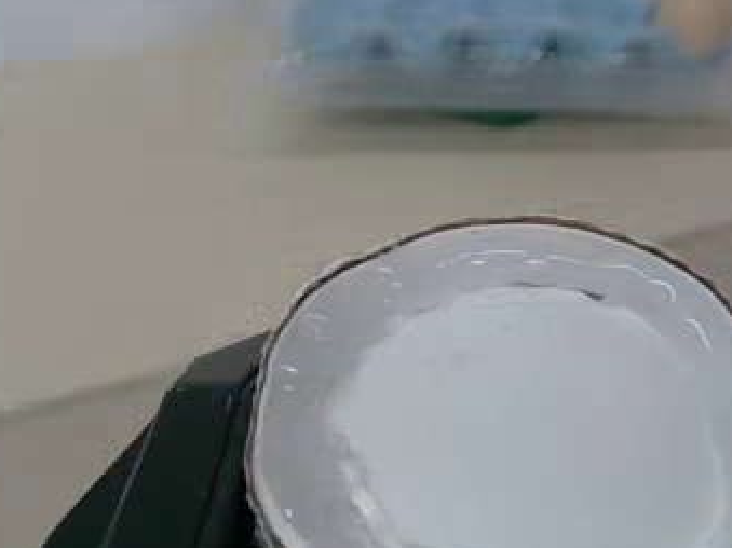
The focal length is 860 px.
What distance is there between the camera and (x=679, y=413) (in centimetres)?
7.2

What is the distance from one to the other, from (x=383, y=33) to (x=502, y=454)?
1.277 ft

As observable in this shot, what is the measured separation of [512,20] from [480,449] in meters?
0.40

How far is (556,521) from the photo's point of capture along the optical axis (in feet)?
0.22

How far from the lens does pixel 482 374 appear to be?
2.99 inches

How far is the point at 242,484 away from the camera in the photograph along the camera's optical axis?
0.07 meters

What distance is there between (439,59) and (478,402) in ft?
1.23

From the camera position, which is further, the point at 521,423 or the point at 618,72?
the point at 618,72

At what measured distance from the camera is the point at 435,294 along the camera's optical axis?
0.271 ft

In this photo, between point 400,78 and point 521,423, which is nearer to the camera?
point 521,423

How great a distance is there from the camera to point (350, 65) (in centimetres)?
43.7

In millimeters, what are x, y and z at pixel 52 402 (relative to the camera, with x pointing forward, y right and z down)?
(299, -108, 45)

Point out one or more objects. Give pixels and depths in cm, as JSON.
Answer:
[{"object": "cup", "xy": [521, 497], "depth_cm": 6.8}]

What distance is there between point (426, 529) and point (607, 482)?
1.6 cm

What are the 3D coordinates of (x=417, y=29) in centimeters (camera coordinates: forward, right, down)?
(43.5, 2.7, -12.4)

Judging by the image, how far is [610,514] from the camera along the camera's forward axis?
66mm

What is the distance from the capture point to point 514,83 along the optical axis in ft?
1.40
